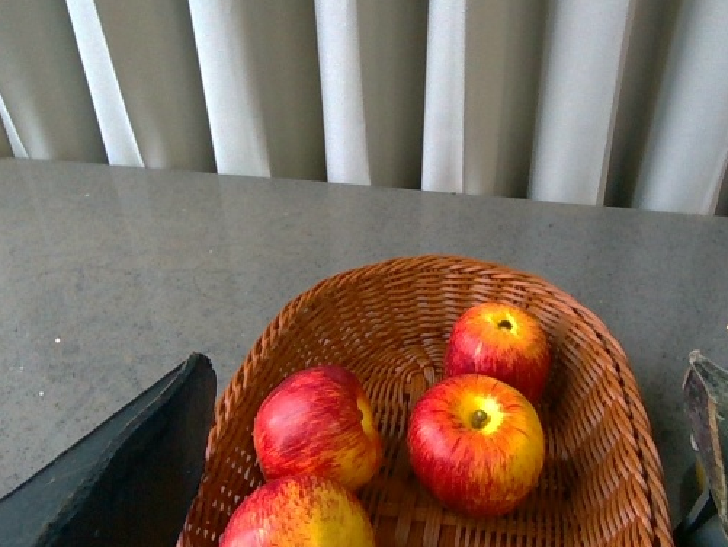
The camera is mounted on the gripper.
### From this vantage point, how far off is point column 406, row 150?
71.4 centimetres

### From this vantage point, how far off is point column 692, row 186?
62.6 centimetres

### From this vantage point, how far off is point column 23, row 74?
75.5 centimetres

### From this vantage point, how far off is point column 38, row 520?
6.5 centimetres

### From this vantage point, how far off is point column 128, row 133?
76.3 centimetres

### From this vantage point, how far off is point column 191, row 361?
9.7 centimetres

### I want to know how far point column 660, row 189 is from the camera.
64.5 centimetres

